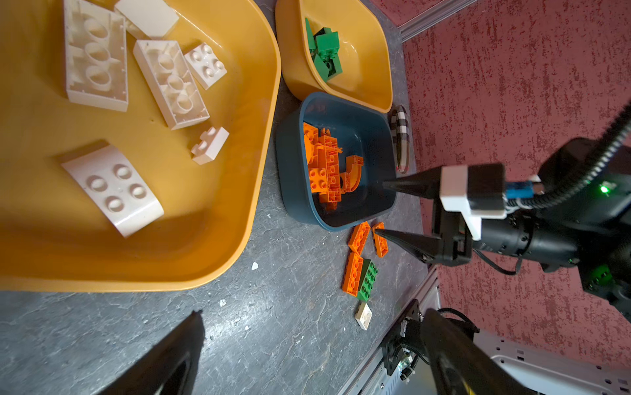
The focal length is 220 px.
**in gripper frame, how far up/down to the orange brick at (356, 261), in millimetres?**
195 down

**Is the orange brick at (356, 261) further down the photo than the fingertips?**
no

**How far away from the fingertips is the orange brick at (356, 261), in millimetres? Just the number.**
326

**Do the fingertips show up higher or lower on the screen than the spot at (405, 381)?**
higher

